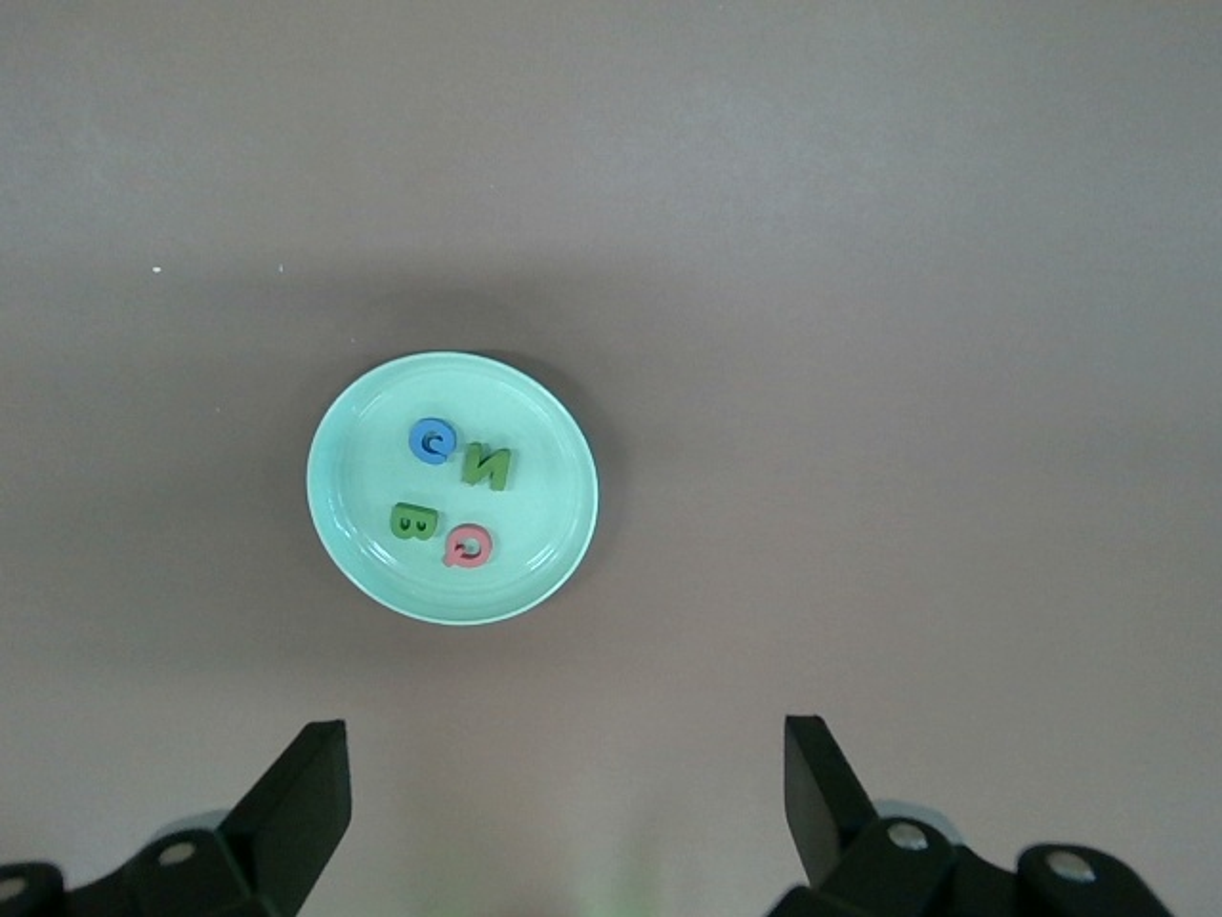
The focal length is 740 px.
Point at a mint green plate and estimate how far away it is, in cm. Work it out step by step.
Position in the image: (367, 469)
Edges: (308, 488), (596, 488)
Apparent size = 596 − 308 = 288 px
Physical size ≈ 19.6 cm
Distance from the camera = focal length × physical size / apparent size = 740 × 19.6 / 288 = 50.4 cm
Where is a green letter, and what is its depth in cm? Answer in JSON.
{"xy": [478, 467], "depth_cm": 51.7}
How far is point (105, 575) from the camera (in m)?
0.549
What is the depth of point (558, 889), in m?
0.644
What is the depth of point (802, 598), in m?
0.559
